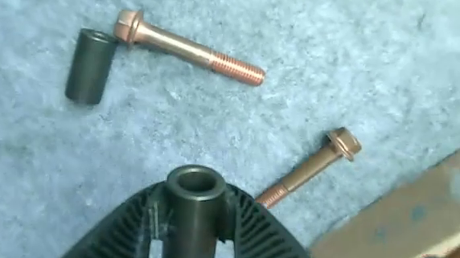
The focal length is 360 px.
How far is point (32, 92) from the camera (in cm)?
19.3
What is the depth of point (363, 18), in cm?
18.1
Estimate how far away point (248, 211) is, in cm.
10.9
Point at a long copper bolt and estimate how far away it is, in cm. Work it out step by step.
Position in the image: (132, 29)
Endpoints: (117, 19), (256, 85)
Size in the image = sqrt((256 - 117)^2 + (85 - 19)^2) = 154 px
Real size: about 7.4 cm
Distance = focal length * real size / size in the image = 360 * 7.4 / 154 = 17.3 cm
